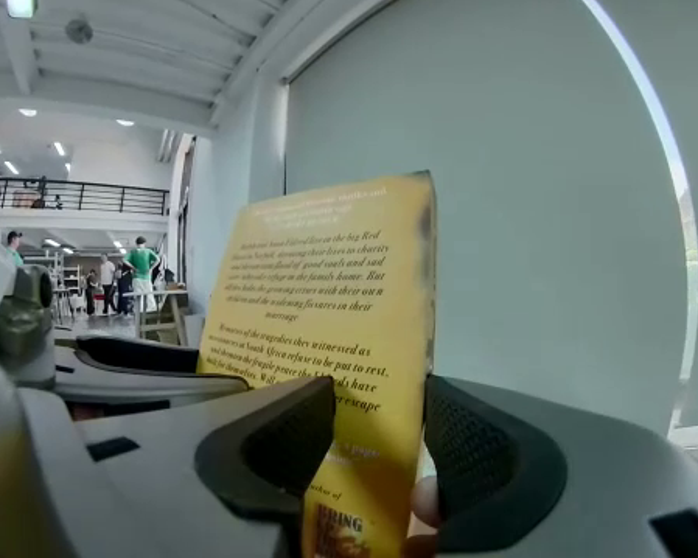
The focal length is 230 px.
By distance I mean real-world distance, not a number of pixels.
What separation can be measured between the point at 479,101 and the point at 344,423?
0.888 m

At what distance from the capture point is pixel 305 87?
1.251 m

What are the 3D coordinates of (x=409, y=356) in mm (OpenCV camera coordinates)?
(26, 35, 100)

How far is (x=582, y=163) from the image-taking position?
1.291 feet

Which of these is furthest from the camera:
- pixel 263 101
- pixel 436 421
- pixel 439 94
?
pixel 263 101

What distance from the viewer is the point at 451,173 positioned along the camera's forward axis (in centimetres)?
67.5

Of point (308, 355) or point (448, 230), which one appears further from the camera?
point (448, 230)

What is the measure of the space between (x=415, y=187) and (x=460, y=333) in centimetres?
69.4

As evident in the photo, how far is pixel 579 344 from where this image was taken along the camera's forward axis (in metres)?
0.436

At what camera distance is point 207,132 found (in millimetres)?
1990

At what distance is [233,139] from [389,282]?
79.37 inches

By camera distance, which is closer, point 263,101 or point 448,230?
point 448,230

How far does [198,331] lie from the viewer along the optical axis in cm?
209.1

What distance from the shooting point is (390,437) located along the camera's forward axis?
9.5 cm

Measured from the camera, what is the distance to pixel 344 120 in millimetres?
1016

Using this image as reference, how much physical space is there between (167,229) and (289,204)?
7291 mm

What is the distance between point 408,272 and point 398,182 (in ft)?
0.167

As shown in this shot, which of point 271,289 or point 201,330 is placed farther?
point 201,330

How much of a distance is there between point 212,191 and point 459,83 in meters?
2.122

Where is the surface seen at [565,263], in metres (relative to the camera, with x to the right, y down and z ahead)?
(0.552, -0.034, 0.459)

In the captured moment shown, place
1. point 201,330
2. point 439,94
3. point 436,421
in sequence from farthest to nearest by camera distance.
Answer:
point 201,330, point 439,94, point 436,421

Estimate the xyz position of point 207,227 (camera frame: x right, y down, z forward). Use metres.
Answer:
(-1.332, -0.463, 2.048)

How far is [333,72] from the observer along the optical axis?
1058 millimetres
